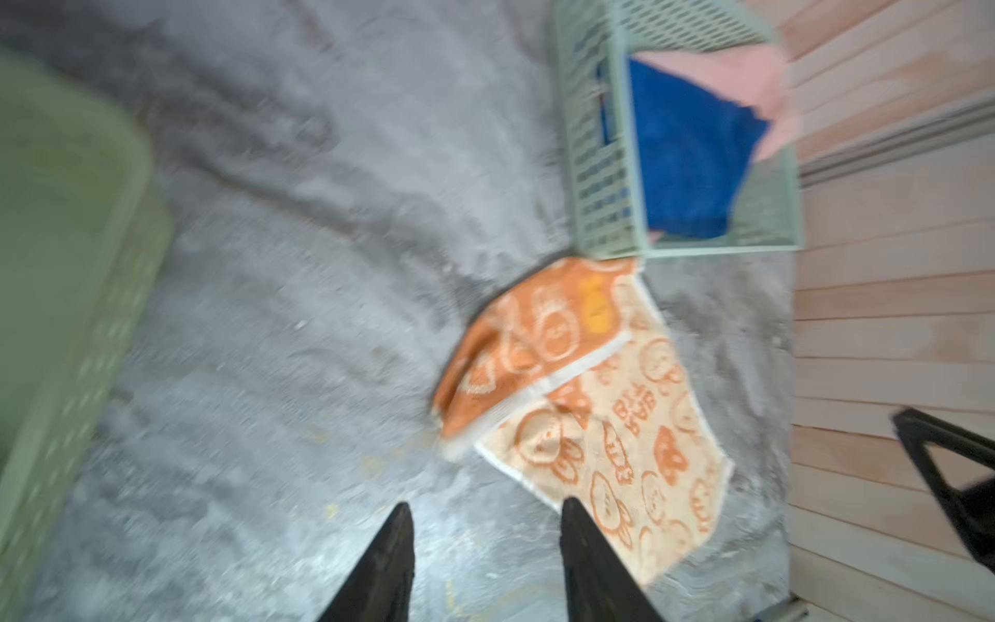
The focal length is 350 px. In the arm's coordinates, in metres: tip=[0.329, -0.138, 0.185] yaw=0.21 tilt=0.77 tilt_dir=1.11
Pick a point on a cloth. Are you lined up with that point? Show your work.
Cloth: at (602, 437)
Spot straight below the gripper: (354, 426)
Offset right in the picture ≈ 0.243 m
Offset up in the picture ≈ -0.032 m
Picture right, in the arm's axes = (cos(yaw), sin(yaw)) = (cos(0.21), sin(0.21)) = (0.978, 0.208)
Picture up, in the arm's axes = (-sin(yaw), cos(yaw)) = (-0.208, 0.978)
Move = offset right · picture right + offset up · picture up = 0.243 · (0.978, 0.208) + (-0.032) · (-0.208, 0.978) = (0.244, 0.019) m
Target = tip + move = (0.329, -0.138) + (0.244, 0.019) = (0.573, -0.119) m
Length of the move = √(0.244² + 0.019²) = 0.245 m
Lined up (within 0.02 m)? 0.245 ≥ 0.02, so no
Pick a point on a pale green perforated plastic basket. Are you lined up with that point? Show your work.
Pale green perforated plastic basket: at (602, 29)
Spot straight below the gripper: (354, 426)
Offset right in the picture ≈ 0.168 m
Offset up in the picture ≈ 0.296 m
Picture right, in the arm's axes = (cos(yaw), sin(yaw)) = (cos(0.21), sin(0.21)) = (0.978, 0.208)
Picture up, in the arm's axes = (-sin(yaw), cos(yaw)) = (-0.208, 0.978)
Move = offset right · picture right + offset up · picture up = 0.168 · (0.978, 0.208) + 0.296 · (-0.208, 0.978) = (0.103, 0.324) m
Target = tip + move = (0.329, -0.138) + (0.103, 0.324) = (0.432, 0.186) m
Length of the move = √(0.103² + 0.324²) = 0.340 m
Lined up (within 0.02 m)? 0.340 ≥ 0.02, so no
